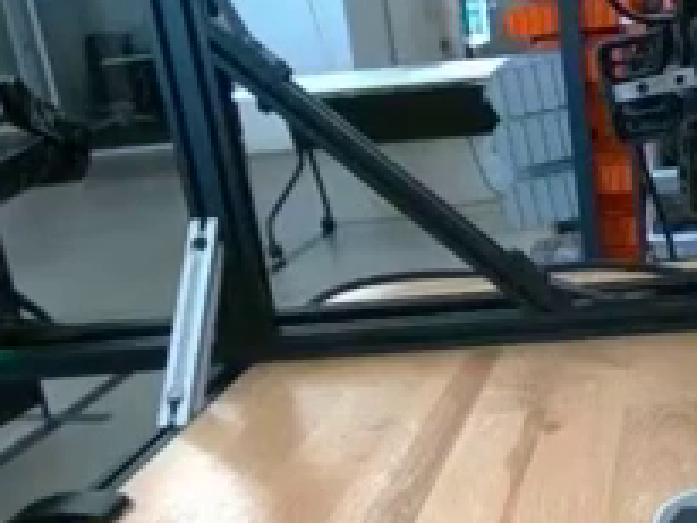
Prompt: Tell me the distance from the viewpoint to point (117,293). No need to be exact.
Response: 129 inches

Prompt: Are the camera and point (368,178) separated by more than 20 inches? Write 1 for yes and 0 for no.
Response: 1

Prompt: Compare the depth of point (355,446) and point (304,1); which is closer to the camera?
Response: point (355,446)

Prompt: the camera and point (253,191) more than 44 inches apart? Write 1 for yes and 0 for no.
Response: 0

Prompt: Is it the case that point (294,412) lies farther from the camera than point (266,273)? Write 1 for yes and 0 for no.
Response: 0

